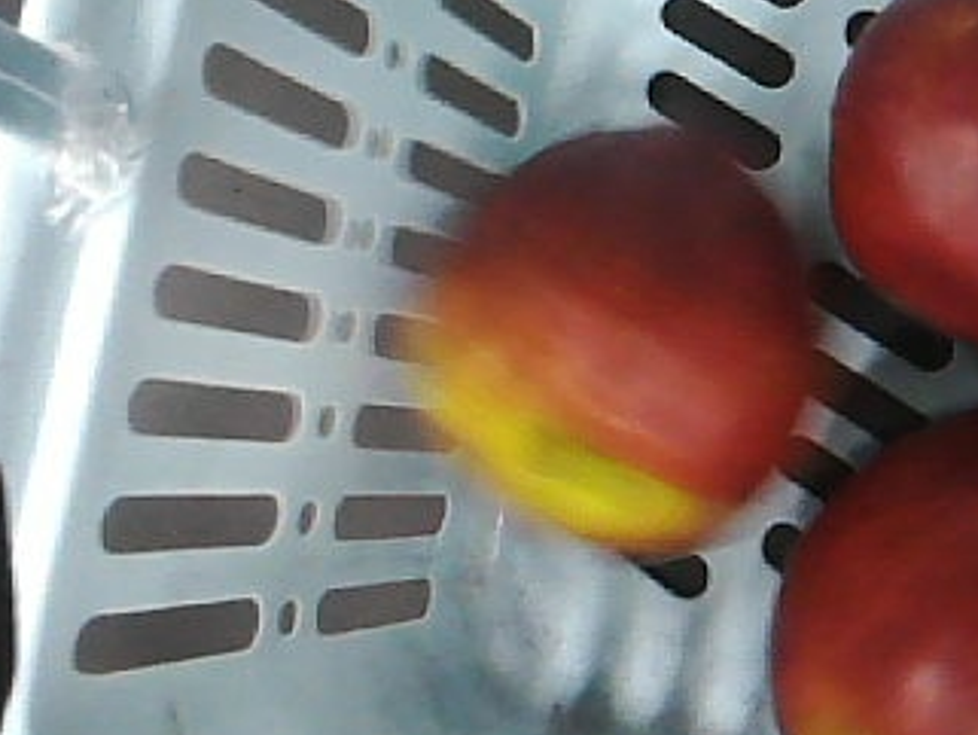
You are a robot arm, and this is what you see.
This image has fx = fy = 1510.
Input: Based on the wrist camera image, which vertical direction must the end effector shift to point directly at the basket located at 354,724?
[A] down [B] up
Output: A
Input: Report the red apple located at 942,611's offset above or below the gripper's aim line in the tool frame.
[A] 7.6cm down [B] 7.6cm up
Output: A
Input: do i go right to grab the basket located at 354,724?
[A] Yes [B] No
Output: B
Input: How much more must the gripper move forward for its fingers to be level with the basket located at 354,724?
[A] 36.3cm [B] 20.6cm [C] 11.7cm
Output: C
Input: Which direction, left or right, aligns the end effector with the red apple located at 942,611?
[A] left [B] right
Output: B
